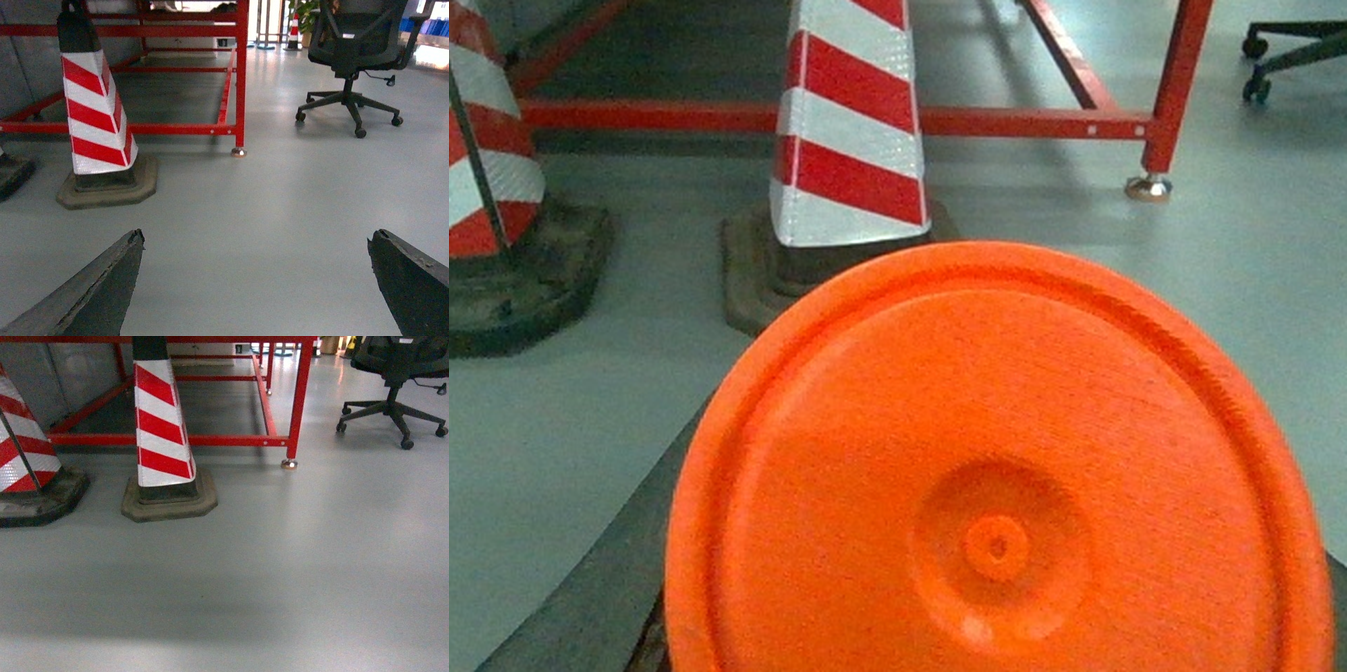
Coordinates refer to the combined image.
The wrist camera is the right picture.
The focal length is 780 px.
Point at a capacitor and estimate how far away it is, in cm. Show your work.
Pixel: (1000, 475)
Edge pixels: (683, 464), (1296, 464)
Span in the image = 1296 - 683 = 613 px
Physical span ~ 5.0 cm
Distance from the camera = focal length * physical span / span in the image = 780 * 5.0 / 613 = 6.4 cm
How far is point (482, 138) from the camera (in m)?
0.956
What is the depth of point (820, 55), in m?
0.931
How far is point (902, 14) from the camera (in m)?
0.934
